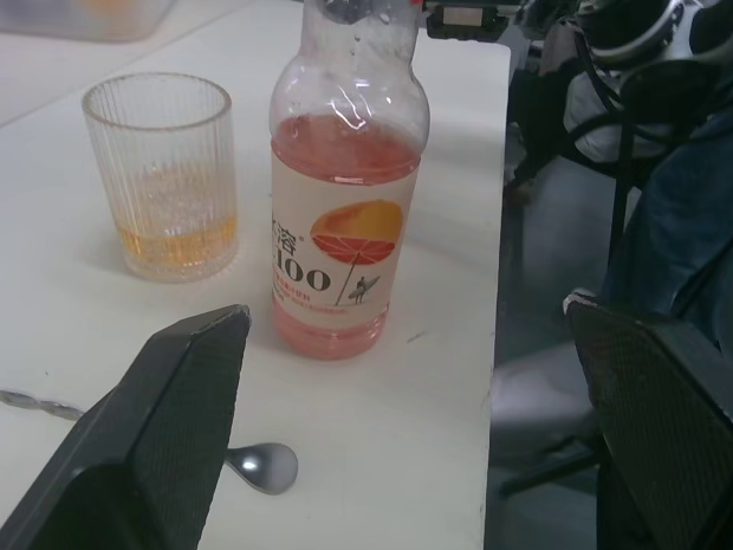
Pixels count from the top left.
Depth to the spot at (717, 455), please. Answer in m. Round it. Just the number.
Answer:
0.06
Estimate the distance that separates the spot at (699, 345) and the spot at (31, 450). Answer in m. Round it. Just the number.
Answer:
0.23
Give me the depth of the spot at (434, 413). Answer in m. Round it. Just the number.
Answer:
0.22
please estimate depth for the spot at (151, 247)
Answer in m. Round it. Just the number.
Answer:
0.24
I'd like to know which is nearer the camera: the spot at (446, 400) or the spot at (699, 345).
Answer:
spot at (699, 345)
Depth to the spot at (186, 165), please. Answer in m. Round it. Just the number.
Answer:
0.22
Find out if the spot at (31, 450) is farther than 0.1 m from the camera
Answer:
Yes
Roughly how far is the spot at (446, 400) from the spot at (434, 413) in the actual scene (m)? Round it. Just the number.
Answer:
0.01
